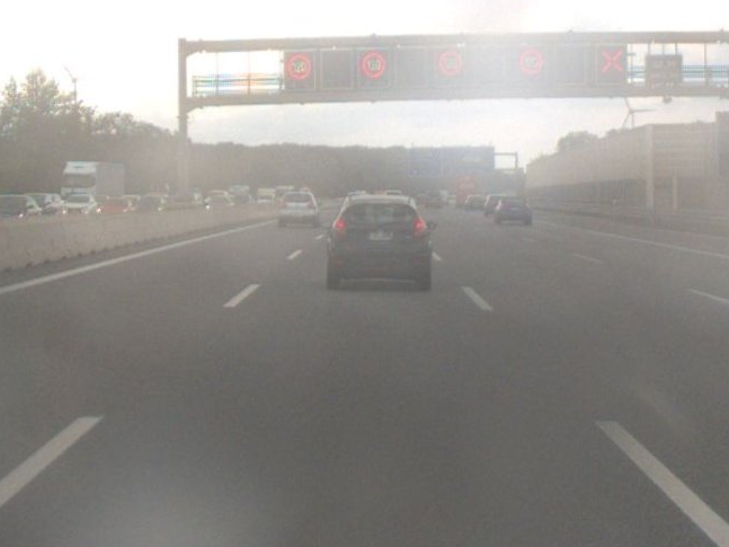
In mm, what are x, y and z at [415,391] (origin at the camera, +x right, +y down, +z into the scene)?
(393, 875, 14173)

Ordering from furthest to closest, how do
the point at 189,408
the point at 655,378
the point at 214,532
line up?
the point at 655,378
the point at 189,408
the point at 214,532

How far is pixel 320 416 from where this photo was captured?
41.6 ft

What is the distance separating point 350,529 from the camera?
8536 mm

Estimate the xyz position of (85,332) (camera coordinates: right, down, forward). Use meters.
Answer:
(-3.03, 0.61, 19.89)

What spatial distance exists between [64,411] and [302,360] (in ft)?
14.4

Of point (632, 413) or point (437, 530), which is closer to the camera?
point (437, 530)

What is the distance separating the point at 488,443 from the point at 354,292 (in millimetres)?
16999

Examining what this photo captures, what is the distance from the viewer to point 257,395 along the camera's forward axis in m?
14.2

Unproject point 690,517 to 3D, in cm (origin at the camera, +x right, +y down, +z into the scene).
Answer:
(158, 112, 885)

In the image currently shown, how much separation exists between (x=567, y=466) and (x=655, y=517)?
171 centimetres

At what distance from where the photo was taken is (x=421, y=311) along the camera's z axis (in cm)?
2388

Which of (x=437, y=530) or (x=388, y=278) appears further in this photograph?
(x=388, y=278)

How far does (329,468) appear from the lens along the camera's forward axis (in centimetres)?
1028

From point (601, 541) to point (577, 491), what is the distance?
1561mm

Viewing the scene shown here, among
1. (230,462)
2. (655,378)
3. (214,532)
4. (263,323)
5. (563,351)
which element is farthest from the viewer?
(263,323)

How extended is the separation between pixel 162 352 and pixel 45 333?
2.58 metres

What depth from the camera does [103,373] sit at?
1558cm

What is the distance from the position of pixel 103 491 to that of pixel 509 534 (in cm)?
231

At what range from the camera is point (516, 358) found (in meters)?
17.4

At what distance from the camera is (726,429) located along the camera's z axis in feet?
39.6

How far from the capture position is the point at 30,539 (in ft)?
27.0
